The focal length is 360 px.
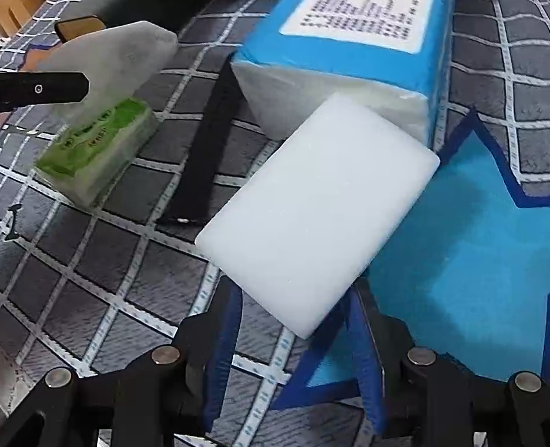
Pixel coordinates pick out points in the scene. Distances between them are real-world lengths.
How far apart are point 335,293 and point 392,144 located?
0.055 metres

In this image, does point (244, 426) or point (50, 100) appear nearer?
point (244, 426)

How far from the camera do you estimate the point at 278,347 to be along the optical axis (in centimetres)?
14.1

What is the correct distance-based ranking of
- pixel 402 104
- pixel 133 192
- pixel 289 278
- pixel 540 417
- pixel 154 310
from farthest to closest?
pixel 133 192 > pixel 154 310 > pixel 402 104 > pixel 289 278 > pixel 540 417

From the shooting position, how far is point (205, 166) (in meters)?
0.189

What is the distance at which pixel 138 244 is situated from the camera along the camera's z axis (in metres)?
0.179

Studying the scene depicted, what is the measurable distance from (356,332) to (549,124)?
0.164 m

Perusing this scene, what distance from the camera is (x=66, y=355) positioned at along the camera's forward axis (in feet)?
0.512

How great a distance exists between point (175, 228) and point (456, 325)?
135 mm

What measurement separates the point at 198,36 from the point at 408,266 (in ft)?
0.790

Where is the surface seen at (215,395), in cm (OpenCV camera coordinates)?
(-1.3, 3.9, 7.4)

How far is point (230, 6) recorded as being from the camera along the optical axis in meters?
0.279

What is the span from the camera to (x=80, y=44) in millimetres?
183

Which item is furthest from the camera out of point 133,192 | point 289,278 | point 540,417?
point 133,192

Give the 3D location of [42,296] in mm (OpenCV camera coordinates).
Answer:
(-135, 44, 176)

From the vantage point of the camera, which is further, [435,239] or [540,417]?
[435,239]

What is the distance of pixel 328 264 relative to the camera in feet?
0.358

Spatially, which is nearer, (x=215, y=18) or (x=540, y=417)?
(x=540, y=417)

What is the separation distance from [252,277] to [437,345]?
7.5 centimetres

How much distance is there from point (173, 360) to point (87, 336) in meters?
0.115

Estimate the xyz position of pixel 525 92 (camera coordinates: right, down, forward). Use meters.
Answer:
(0.151, -0.077, 0.170)

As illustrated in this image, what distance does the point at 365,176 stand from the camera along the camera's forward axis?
117mm

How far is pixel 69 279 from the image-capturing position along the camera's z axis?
17.9 cm
